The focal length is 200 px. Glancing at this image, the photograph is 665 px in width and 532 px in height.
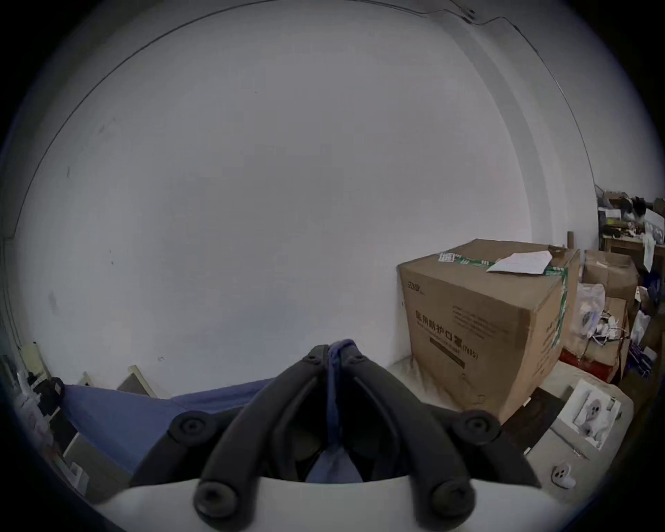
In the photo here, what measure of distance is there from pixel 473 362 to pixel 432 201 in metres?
0.698

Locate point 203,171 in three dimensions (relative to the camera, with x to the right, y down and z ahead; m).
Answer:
(-0.512, -0.379, 0.616)

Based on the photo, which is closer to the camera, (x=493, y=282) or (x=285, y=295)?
(x=493, y=282)

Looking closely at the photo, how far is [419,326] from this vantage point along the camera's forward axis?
0.758 meters

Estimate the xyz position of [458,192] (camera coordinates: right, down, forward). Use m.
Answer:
(0.643, -0.379, 0.831)

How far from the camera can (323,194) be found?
2.371 ft

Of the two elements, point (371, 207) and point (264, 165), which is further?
point (371, 207)

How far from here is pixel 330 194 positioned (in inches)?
28.64

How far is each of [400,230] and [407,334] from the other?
1.635 feet

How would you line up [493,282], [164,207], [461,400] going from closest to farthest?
[493,282] → [461,400] → [164,207]

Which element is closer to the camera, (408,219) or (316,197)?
(316,197)

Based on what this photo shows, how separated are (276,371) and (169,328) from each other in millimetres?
538

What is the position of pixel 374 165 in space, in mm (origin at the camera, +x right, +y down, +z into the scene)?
(176, -421, 738)

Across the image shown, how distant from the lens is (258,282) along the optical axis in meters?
0.724

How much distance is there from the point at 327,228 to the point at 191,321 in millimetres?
701

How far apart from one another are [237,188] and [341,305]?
62.6 cm

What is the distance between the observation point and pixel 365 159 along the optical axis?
2.384ft

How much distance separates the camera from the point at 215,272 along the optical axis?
2.245 ft

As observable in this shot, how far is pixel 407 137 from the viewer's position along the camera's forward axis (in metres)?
0.738

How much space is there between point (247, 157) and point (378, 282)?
2.433 feet

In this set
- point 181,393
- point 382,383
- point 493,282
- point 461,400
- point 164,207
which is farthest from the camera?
point 181,393

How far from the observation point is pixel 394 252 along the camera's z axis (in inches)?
32.03

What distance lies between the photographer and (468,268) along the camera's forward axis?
1.826 ft
